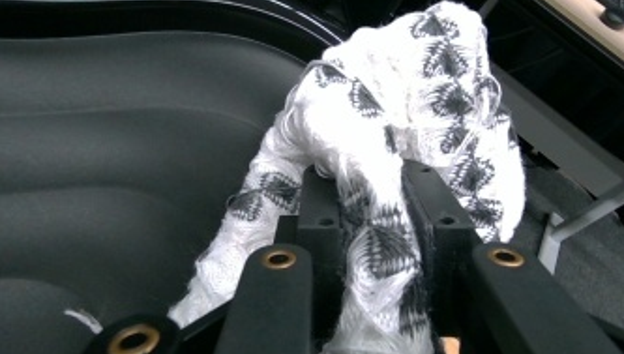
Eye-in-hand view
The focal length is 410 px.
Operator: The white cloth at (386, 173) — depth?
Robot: Approximately 0.089 m.
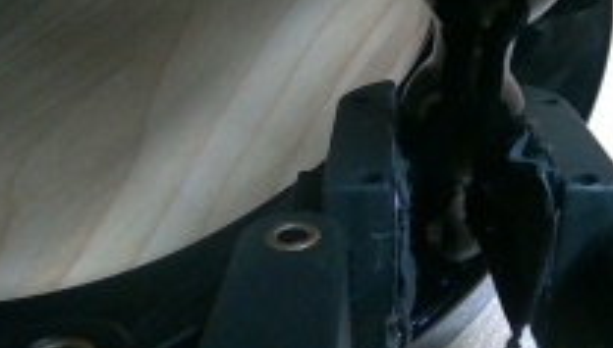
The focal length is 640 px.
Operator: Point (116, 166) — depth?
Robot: Approximately 0.146 m.
